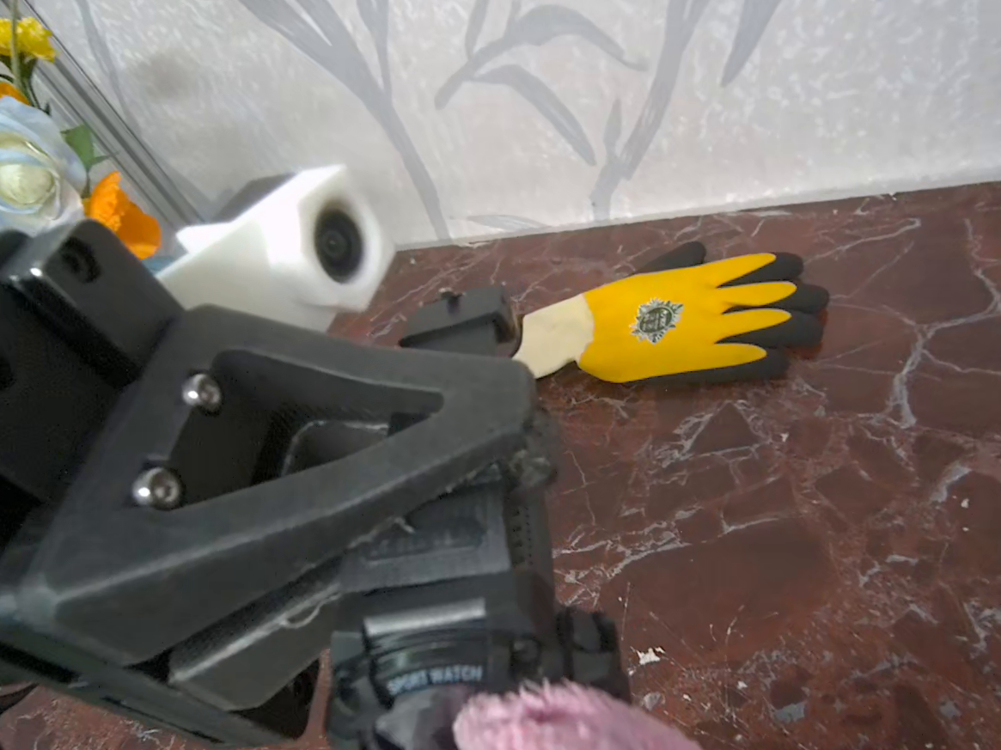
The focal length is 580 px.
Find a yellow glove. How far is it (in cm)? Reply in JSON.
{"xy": [690, 321], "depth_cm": 44.2}
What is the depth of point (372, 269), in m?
0.182
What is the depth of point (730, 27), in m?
0.464
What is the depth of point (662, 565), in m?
0.368
